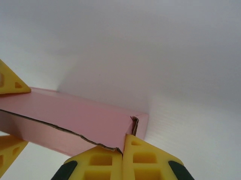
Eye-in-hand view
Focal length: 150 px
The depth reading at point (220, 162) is 16.8 centimetres.
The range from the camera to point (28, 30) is 26.6 centimetres.
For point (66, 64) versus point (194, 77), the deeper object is point (66, 64).
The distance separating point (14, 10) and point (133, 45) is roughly 24.9 centimetres.
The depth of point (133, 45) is 20.9 centimetres.
